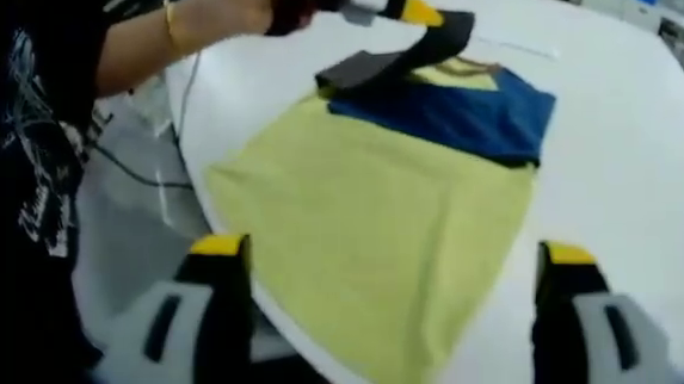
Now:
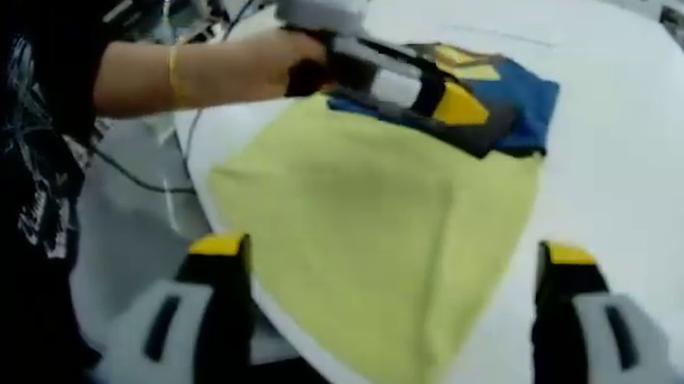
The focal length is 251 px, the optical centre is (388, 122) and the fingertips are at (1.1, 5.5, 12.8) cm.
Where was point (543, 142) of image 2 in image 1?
[537, 153]
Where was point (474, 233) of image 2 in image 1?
[468, 238]
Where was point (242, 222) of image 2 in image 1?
[241, 222]
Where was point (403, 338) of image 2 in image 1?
[400, 338]
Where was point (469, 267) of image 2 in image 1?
[464, 270]
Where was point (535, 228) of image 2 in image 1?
[527, 235]
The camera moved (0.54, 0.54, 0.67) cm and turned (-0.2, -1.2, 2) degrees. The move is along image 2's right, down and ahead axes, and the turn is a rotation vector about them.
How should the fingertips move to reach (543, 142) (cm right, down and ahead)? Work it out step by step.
Same point in image 1: (537, 153)
Lens distortion: too large to triangulate
Depth by eye ≈ 22.2 cm
Right of the camera ≈ 15.9 cm
Down from the camera ≈ 2.0 cm
Offset = (right, down, depth) − fingertips = (15.9, 2.0, 22.2) − (1.1, 5.5, 12.8) = (14.8, -3.5, 9.4) cm
Would the fingertips close on that exact spot? no
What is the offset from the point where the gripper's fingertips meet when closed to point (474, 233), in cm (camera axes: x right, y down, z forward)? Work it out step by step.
Same point in image 1: (468, 238)
Lens distortion: too large to triangulate
Depth by eye ≈ 18.2 cm
Right of the camera ≈ 7.0 cm
Down from the camera ≈ 9.0 cm
Offset = (right, down, depth) − fingertips = (7.0, 9.0, 18.2) − (1.1, 5.5, 12.8) = (5.9, 3.5, 5.4) cm
Would the fingertips close on that exact spot? no
